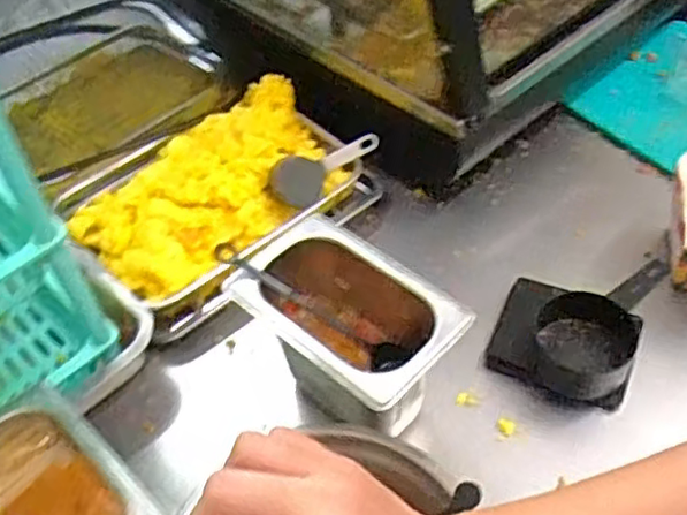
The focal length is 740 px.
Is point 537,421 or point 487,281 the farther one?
point 487,281

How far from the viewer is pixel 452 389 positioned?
2.232 ft

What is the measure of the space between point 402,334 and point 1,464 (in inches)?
13.05

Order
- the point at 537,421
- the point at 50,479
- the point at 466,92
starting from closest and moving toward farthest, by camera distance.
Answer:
the point at 50,479
the point at 537,421
the point at 466,92

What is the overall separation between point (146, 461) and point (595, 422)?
1.318 ft

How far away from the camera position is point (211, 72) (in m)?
0.982

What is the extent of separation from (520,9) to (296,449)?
68.7 centimetres

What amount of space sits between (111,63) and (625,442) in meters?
0.782

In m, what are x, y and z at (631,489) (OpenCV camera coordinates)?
(0.140, 0.113, 0.363)

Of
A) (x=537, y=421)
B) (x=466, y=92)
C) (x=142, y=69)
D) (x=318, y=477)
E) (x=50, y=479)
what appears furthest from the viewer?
(x=142, y=69)

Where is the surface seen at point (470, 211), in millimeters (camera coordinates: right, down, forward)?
(141, -51, 831)

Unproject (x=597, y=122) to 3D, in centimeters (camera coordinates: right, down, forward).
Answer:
(31.0, -16.4, 90.8)

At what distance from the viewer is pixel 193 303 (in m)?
0.755

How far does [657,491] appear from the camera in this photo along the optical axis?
35.9cm

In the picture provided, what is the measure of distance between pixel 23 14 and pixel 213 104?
373mm

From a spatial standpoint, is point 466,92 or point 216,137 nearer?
point 466,92

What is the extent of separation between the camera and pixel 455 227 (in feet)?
2.674

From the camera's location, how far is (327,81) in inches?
34.20

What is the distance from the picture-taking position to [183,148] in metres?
0.811

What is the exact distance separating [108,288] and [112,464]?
197 mm

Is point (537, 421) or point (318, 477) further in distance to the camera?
point (537, 421)

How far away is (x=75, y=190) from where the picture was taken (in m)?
0.819

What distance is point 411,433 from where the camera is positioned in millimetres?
645
